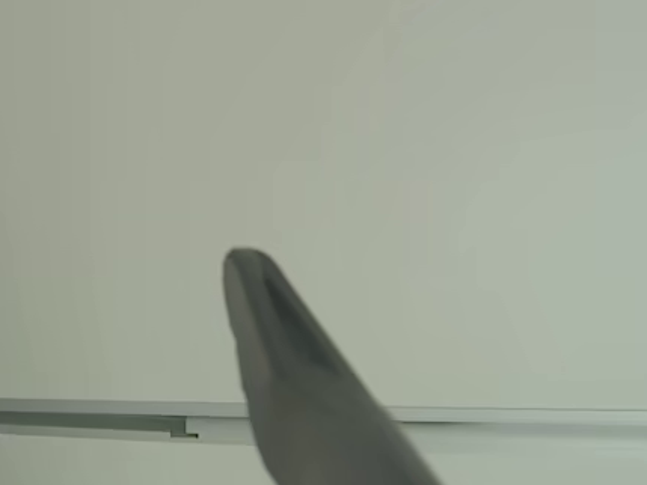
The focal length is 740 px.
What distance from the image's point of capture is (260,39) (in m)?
0.64

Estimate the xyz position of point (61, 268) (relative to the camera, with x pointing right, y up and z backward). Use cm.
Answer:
(-27.6, -2.9, -75.8)

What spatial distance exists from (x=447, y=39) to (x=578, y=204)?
8.79 inches

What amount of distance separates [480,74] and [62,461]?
0.69 meters

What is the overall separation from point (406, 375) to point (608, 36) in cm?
41.3

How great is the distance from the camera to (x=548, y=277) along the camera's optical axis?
2.758ft

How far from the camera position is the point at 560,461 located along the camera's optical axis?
3.243ft

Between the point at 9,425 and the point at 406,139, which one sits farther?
the point at 9,425

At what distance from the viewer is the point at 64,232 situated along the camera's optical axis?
730 millimetres

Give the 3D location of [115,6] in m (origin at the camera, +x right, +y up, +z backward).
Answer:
(-0.172, 0.202, -0.603)

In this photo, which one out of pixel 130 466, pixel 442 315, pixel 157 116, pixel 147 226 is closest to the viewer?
pixel 157 116

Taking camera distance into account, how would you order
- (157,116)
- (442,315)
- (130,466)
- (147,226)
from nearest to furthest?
1. (157,116)
2. (147,226)
3. (442,315)
4. (130,466)

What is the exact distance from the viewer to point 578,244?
819 millimetres

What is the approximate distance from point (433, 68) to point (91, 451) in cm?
62.9

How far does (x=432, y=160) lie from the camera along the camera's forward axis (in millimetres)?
738

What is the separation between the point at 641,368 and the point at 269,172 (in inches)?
19.09

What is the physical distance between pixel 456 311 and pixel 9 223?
0.48 meters

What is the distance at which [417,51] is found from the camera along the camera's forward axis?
0.67 m

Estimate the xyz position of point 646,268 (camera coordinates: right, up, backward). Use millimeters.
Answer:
(311, -25, -847)

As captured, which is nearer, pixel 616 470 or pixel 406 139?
pixel 406 139

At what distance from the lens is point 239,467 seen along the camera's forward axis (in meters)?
0.96

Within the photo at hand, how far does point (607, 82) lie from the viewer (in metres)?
0.72

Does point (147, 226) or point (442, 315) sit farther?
point (442, 315)
